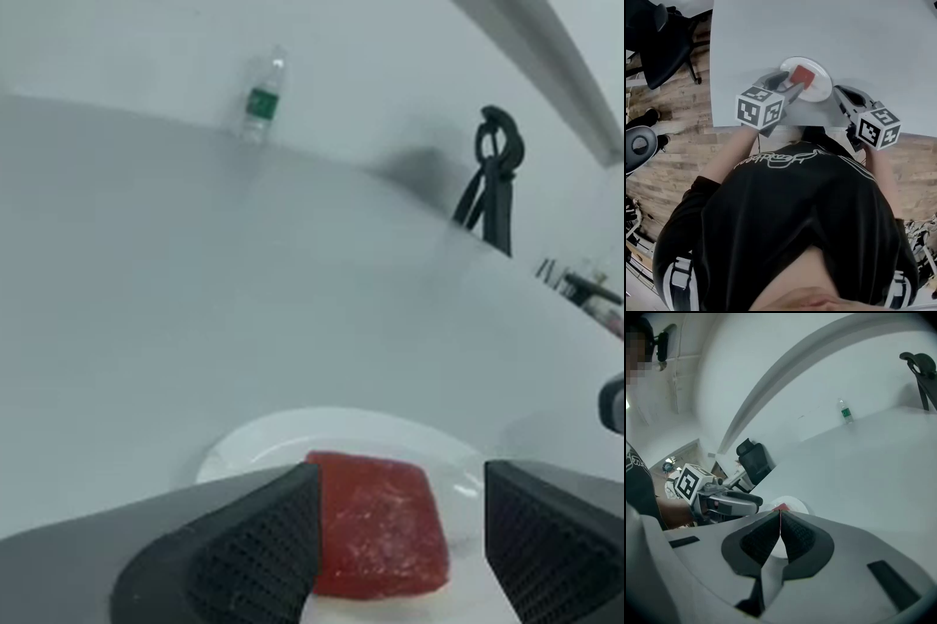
Depth-wise, which is further back, the point at (372,119) or the white plate seen at (258,450)?

point at (372,119)

Depth-wise, which is further back, the point at (129,12) or the point at (474,15)?

point at (474,15)

Depth-wise, which is further back, the point at (497,263) or the point at (244,198)?

point at (497,263)

Depth-wise, which is further back, the point at (409,358) or the point at (272,442)?

point at (409,358)

